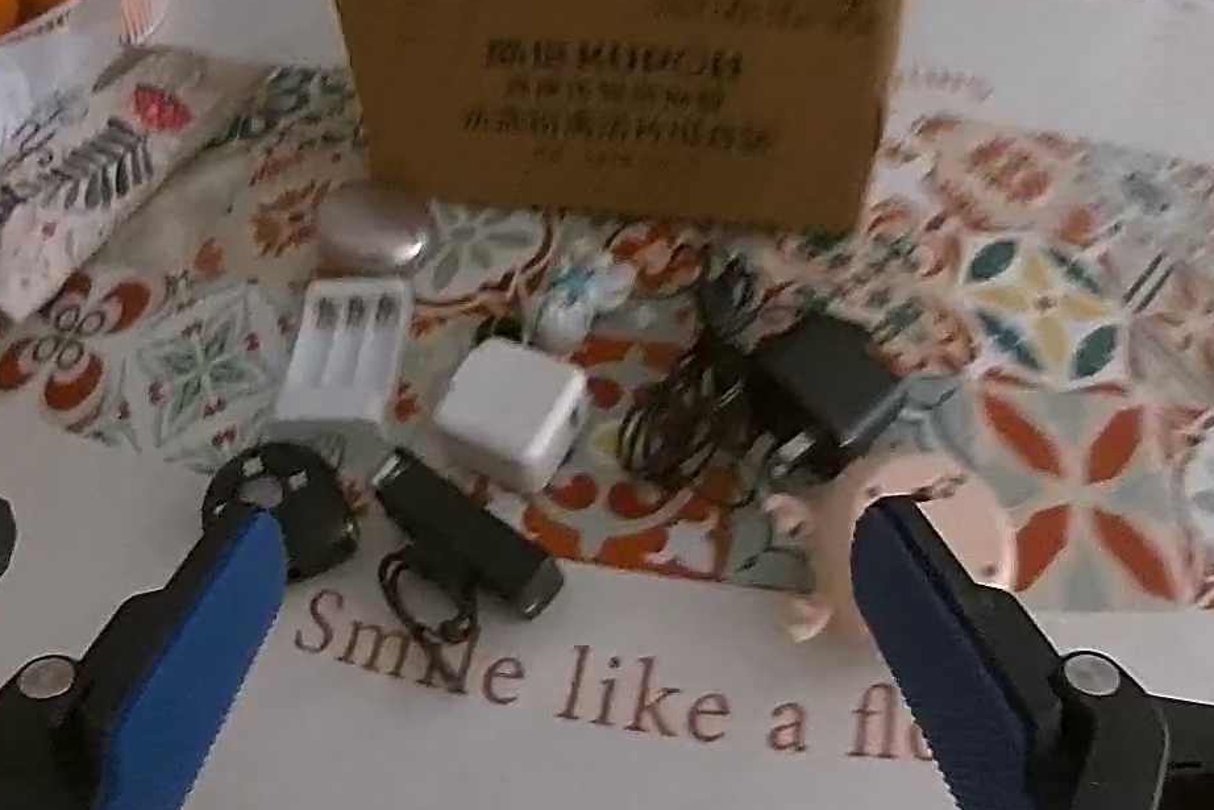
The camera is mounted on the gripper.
> bigger irl: the white charger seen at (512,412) or the cardboard box seen at (578,13)? Format: JSON
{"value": "cardboard box"}
> To bring the pink toy to the white charger, should the robot move it toward the left or the right side of the image? Format: JSON
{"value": "left"}
> Which direction in the image, down or up, should the cardboard box seen at (578,13) be moved toward the white charger? Format: JSON
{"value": "down"}
> In image coordinates, must the cardboard box seen at (578,13) move up or down to reach the pink toy? Format: JSON
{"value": "down"}
> Look at the pink toy: is the cardboard box seen at (578,13) to its left or its right in the photo? Format: JSON
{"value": "left"}
